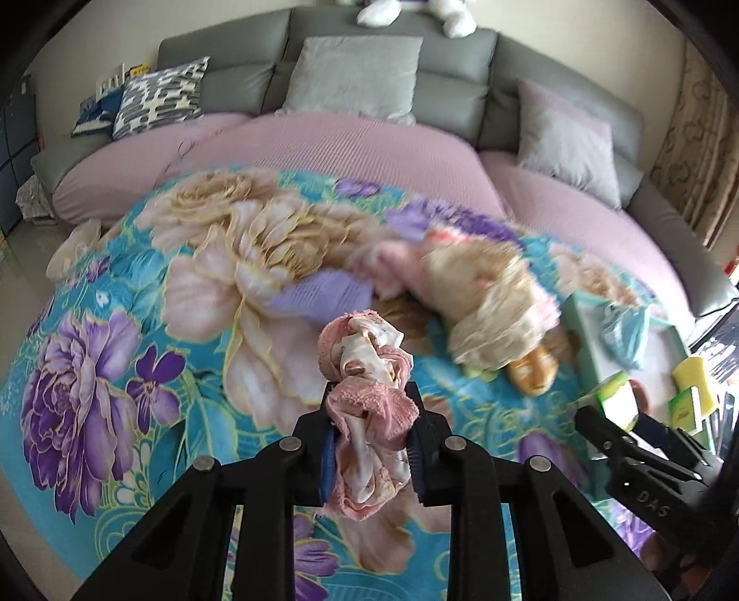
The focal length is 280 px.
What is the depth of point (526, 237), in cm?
37.1
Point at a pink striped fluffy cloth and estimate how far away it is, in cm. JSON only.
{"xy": [360, 353], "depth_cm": 11.1}
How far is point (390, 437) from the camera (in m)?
0.09
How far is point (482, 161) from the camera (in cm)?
73.3
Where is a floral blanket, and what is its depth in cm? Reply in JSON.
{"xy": [157, 359], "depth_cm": 18.7}
